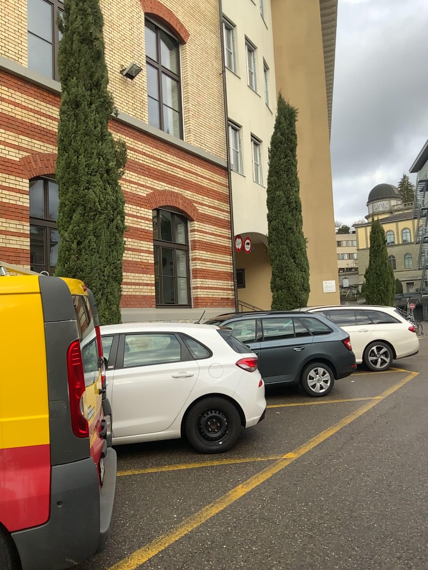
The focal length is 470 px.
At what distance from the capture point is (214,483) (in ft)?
14.2

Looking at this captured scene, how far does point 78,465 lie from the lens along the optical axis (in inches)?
102

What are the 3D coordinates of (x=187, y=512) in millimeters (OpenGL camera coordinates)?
(-200, -1815, -3686)

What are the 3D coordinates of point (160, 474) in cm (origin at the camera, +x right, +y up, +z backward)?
(-51, -192, -464)

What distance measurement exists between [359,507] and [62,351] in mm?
2617

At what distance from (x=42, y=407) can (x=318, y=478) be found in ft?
9.05

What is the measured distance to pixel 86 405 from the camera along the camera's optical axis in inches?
109

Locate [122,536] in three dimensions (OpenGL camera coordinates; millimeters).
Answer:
(-630, -1797, -3303)

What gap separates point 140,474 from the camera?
4.68 meters

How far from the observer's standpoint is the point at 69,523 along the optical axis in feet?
8.38

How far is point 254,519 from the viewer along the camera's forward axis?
140 inches

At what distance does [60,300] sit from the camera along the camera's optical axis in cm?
266

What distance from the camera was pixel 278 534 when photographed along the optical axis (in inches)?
131

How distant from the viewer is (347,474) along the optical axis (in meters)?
4.32
